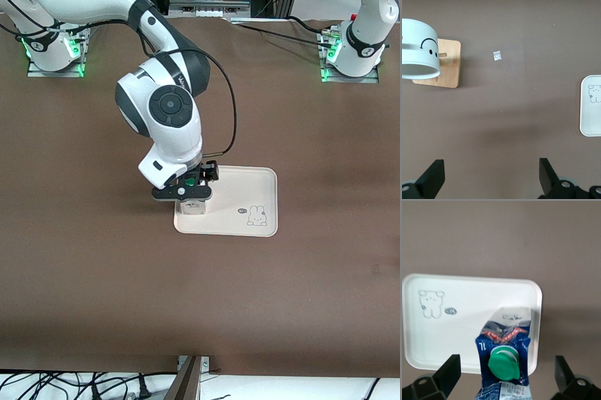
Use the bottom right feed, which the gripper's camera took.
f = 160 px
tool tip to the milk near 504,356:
6 millimeters.
